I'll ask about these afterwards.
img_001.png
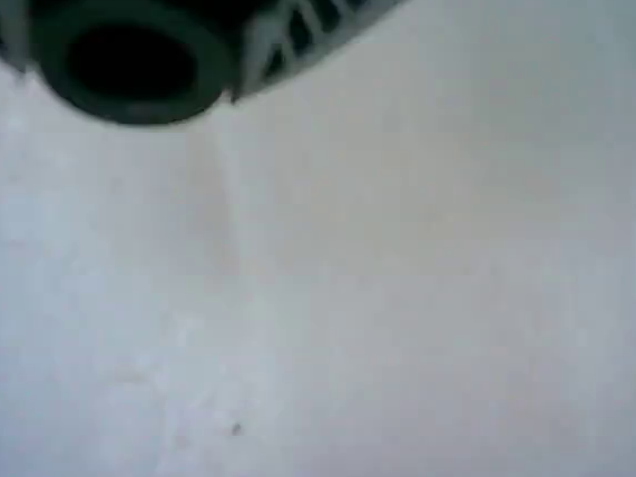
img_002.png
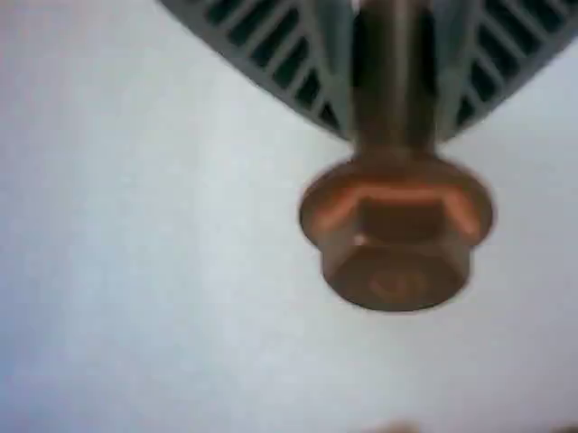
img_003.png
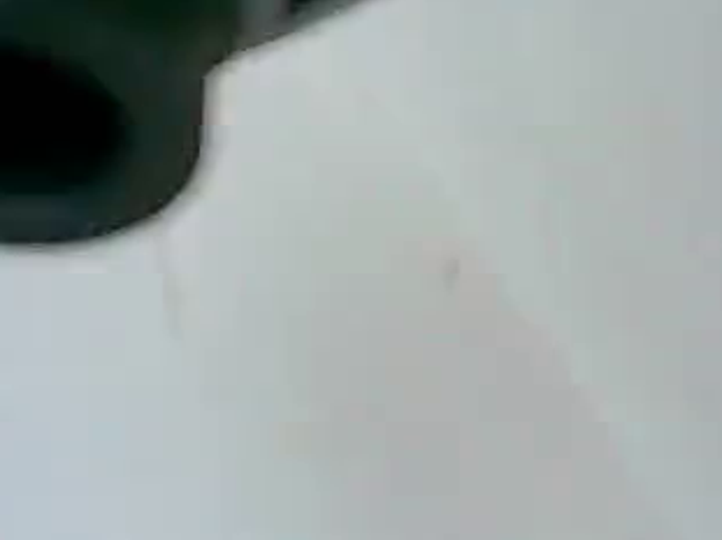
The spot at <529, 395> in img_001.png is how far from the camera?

19.3 cm

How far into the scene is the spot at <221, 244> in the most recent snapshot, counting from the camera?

24.1 cm

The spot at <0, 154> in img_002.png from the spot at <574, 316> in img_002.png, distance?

21.4 cm

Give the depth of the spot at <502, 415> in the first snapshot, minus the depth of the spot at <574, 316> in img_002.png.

3.8 cm

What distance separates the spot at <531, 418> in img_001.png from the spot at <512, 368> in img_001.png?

2.0 cm

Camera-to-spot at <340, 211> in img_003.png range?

23.4 cm

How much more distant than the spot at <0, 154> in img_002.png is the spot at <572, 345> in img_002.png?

2.7 cm

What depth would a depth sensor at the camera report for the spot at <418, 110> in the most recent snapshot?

22.9 cm

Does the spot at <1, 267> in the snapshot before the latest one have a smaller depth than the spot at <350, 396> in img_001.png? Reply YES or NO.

YES

